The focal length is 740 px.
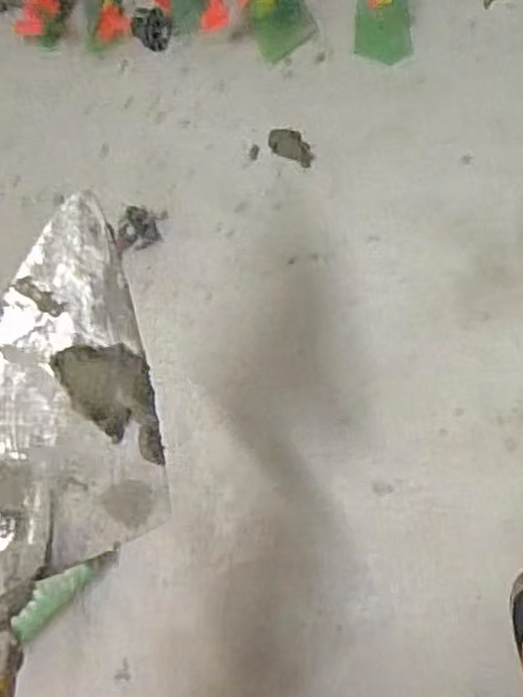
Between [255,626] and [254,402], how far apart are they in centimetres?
16.4

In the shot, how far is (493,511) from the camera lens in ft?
1.712

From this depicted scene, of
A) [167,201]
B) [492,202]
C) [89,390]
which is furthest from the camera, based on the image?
[167,201]

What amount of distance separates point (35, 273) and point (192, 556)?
12.01 inches

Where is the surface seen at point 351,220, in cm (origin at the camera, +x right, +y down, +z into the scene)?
(6.8, -9.7, 55.3)

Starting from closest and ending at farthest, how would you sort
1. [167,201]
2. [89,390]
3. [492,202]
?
[89,390] < [492,202] < [167,201]

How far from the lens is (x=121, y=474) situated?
33.3 cm

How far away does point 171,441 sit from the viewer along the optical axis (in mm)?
569

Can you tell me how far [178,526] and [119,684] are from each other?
5.01 inches

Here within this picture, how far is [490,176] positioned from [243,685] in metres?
0.417

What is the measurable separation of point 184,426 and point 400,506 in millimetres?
173

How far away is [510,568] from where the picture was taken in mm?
515

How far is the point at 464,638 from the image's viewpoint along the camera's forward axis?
0.516 m

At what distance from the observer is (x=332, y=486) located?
21.59 inches

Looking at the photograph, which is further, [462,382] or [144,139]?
[144,139]

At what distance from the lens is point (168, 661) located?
1.865 ft

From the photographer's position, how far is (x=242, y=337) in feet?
1.873

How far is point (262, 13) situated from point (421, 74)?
136mm

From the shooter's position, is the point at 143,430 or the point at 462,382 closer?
the point at 143,430

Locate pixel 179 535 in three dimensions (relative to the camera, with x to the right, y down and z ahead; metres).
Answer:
(-0.061, 0.141, 0.567)

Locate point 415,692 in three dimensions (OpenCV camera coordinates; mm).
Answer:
(109, 243, 524)

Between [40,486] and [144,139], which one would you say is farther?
[144,139]

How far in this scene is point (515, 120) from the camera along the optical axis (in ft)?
1.726
